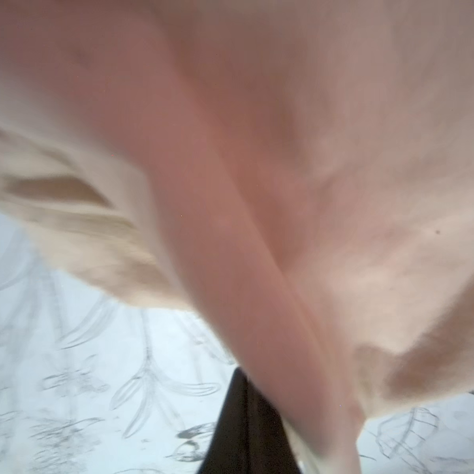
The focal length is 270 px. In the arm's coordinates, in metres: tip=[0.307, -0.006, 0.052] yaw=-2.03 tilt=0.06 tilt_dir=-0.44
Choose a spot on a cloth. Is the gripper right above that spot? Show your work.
Cloth: at (426, 170)
Where the gripper would land: (252, 315)
Gap right in the image ≈ 0.061 m
Gap up in the image ≈ 0.066 m
Image right, in the arm's axes = (cos(yaw), sin(yaw)) = (cos(-2.03), sin(-2.03)) = (-0.443, -0.896)
Image up, in the arm's axes = (-sin(yaw), cos(yaw)) = (0.896, -0.443)
Move = gap right * image right + gap up * image up = 0.061 * (-0.443, -0.896) + 0.066 * (0.896, -0.443) = (0.032, -0.084) m
Goal = tip + move = (0.307, -0.006) + (0.032, -0.084) = (0.339, -0.090) m
Distance to move = sqrt(0.032^2 + (-0.084)^2) = 0.090 m
Lined up (within 0.02 m)? 0.090 >= 0.02, so no
